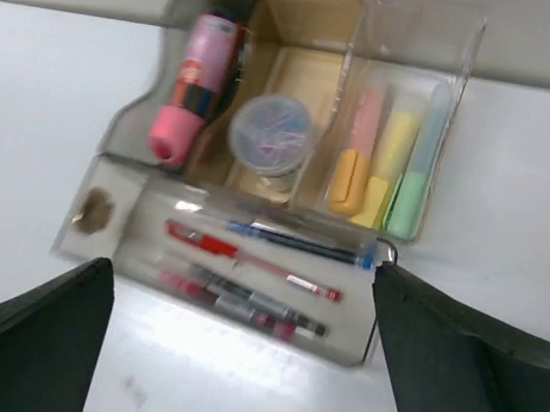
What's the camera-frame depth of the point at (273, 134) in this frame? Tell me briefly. Its depth is about 33.2 centimetres.
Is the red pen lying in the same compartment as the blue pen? Yes, it is.
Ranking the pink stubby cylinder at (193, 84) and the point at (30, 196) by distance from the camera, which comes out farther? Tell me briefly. The point at (30, 196).
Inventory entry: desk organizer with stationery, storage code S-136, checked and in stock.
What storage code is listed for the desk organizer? The desk organizer's storage code is S-136.
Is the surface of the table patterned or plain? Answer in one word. Plain
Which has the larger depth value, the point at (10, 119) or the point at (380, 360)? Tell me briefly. My answer is the point at (10, 119).
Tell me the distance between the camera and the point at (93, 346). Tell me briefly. Looks like 13.1 centimetres.
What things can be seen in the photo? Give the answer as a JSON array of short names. ["clear compartment organizer", "highlighters", "red pen", "blue pen", "other pens", "small round clear container", "pink tube", "white table", "black gripper fingers"]
